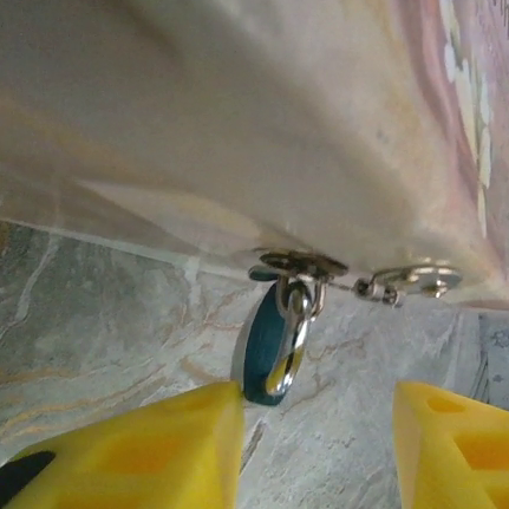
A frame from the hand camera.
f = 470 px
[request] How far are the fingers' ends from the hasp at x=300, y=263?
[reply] It's 3.5 cm.
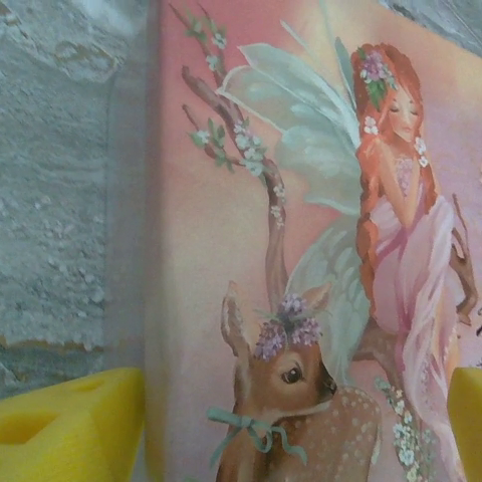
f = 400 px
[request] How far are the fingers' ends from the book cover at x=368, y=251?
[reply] It's 4.1 cm.
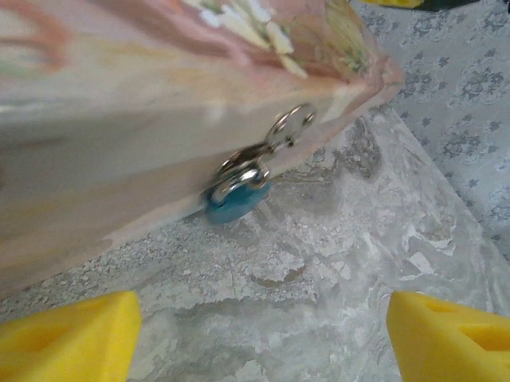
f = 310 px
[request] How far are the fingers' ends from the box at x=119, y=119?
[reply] It's 7.0 cm.
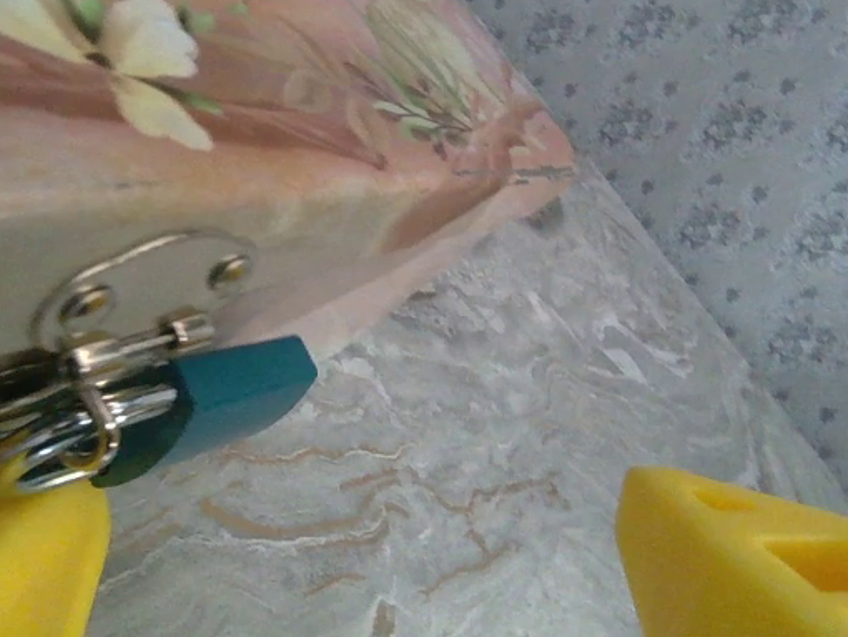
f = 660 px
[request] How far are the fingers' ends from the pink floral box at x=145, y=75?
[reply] It's 6.5 cm.
